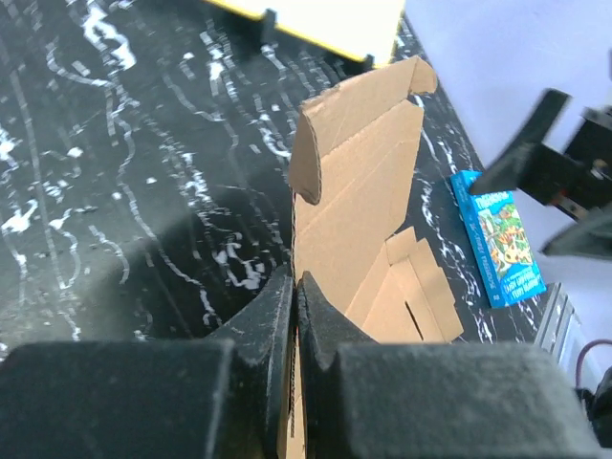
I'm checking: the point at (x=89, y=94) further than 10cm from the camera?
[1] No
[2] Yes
2

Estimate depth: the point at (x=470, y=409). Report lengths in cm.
3.0cm.

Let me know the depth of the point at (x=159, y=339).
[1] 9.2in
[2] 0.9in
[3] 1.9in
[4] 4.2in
1

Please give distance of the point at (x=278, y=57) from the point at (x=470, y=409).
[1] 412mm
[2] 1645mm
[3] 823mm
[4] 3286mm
1

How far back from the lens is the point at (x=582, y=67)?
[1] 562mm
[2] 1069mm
1

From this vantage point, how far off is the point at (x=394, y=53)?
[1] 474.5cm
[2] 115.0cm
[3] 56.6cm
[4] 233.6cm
3

